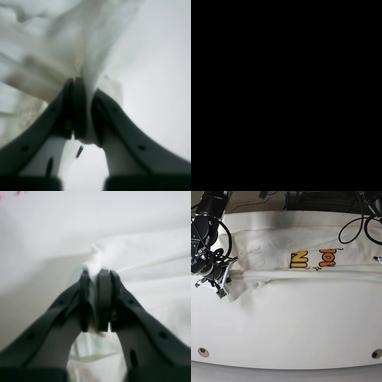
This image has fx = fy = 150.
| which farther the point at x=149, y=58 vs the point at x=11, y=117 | point at x=149, y=58 |
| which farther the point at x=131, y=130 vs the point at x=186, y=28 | point at x=186, y=28 |
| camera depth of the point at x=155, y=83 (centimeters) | 21.5 |
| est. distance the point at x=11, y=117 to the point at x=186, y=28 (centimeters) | 26.2 |
